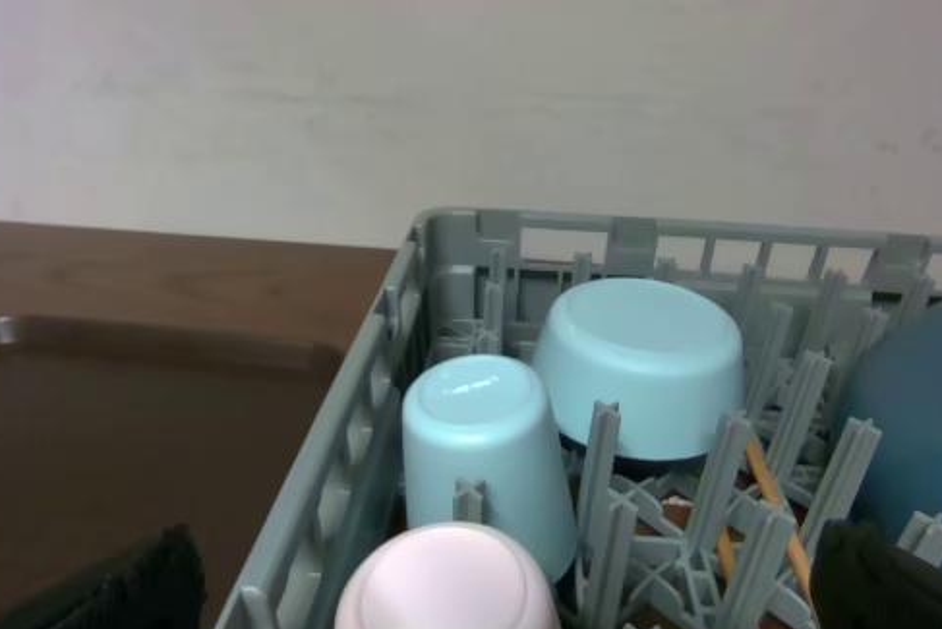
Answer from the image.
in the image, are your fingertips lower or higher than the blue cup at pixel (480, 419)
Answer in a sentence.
The fingertips are lower in the image.
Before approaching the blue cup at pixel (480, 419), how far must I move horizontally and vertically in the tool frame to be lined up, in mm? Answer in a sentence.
The gripper should go 5 mm to the left and 47 mm down.
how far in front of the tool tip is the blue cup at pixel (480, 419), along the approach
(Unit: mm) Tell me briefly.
The blue cup at pixel (480, 419): 123 mm.
